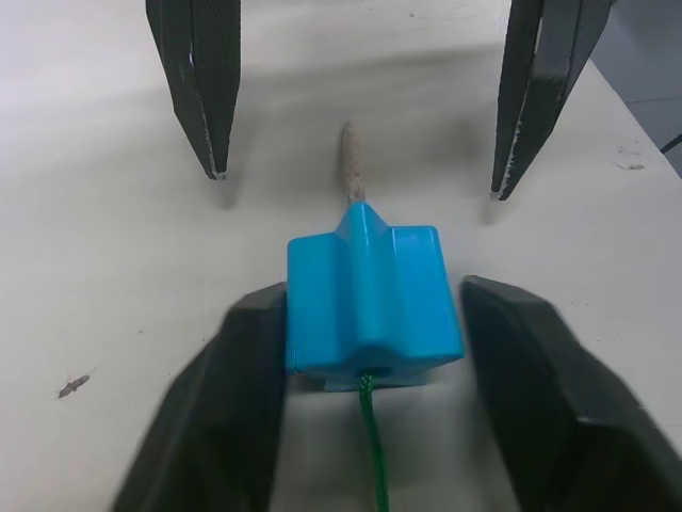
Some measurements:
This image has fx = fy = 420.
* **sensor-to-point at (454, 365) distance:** 9.4 cm
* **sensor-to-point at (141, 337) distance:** 10.2 cm
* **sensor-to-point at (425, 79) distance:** 14.7 cm
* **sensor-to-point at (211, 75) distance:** 10.2 cm
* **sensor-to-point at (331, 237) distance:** 8.9 cm
